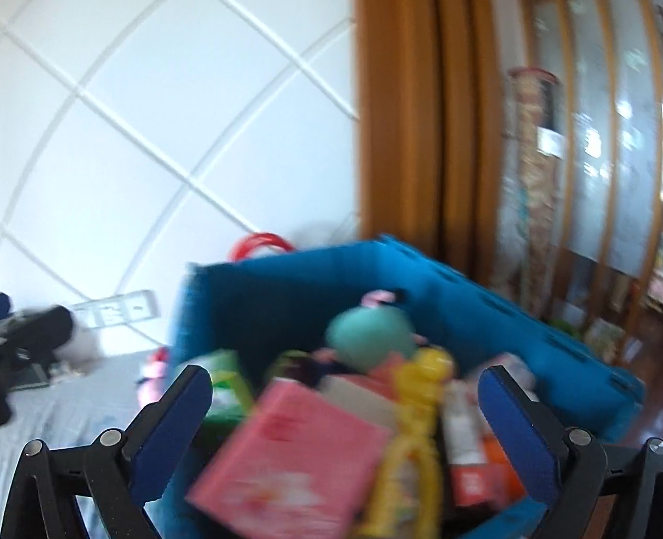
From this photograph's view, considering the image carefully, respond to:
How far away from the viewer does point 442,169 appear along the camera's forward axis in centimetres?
80.0

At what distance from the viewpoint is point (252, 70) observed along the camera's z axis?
2.136 feet

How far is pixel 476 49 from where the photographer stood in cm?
69.1

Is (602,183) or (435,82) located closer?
(435,82)

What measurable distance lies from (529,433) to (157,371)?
0.647 m

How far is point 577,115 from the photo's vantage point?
0.809 metres

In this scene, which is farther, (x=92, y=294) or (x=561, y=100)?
(x=561, y=100)

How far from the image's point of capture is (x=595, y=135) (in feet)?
2.541

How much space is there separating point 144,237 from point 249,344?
37.7 centimetres

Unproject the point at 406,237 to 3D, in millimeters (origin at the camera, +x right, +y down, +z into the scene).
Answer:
(196, -84, 833)

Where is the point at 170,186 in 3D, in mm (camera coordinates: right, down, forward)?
(-377, -192, 674)

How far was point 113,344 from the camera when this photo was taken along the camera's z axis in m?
0.721

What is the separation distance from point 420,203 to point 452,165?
0.142m

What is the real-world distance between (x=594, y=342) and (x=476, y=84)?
97.3 cm

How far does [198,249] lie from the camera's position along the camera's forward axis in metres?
0.746

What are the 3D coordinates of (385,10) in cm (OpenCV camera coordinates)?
(12.5, -64.3, 60.6)

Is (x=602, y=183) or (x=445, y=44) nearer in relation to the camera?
(x=445, y=44)

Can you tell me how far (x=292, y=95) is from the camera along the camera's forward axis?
70.8 centimetres

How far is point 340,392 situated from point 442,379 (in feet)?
0.362

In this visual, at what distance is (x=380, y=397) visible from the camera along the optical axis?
0.285 m

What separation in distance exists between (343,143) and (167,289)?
58.5 centimetres
